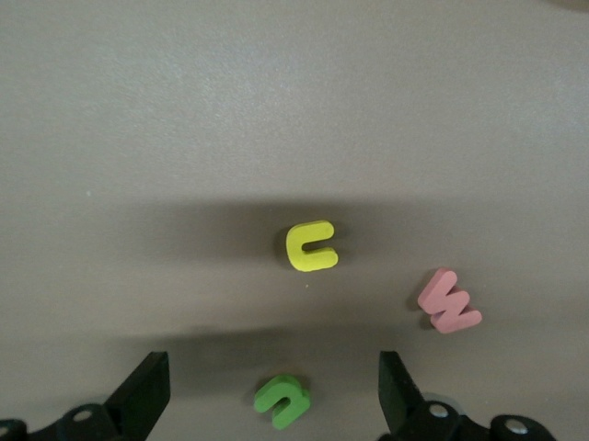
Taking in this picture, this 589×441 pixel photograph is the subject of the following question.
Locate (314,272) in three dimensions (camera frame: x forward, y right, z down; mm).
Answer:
(185, 9, 25)

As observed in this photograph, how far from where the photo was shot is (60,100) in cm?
15.9

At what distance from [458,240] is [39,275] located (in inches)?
8.37

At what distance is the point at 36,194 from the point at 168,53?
9.0cm

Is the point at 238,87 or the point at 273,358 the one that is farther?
the point at 273,358

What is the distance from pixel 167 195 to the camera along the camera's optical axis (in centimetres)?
17.1

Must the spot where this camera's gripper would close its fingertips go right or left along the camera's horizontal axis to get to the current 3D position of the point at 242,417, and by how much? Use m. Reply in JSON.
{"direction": "left", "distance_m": 0.020}

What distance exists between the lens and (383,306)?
19.2cm

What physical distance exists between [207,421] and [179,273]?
85mm

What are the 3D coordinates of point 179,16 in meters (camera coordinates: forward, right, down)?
(0.158, -0.053, -0.093)

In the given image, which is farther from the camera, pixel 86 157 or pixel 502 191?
pixel 502 191

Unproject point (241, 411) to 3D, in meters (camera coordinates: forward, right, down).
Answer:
(0.194, -0.031, 0.103)

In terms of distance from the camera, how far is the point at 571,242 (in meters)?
0.197

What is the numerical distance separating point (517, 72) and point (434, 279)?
0.113m

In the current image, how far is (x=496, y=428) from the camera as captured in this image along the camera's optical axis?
0.317ft

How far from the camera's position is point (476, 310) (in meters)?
0.192

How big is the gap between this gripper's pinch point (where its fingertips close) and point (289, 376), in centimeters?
3.5

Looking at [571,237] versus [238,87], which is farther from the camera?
[571,237]

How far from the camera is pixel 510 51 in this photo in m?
0.175

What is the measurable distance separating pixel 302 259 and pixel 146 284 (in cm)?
7.9

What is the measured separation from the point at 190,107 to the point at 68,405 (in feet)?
0.544

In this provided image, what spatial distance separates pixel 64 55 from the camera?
0.156 m

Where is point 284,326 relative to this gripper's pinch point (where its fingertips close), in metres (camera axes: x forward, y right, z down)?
(0.024, 0.004, -0.008)

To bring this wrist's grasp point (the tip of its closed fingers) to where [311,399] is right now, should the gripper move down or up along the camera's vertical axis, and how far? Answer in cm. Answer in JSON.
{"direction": "down", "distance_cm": 3.5}

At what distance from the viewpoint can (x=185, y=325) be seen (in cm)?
18.3
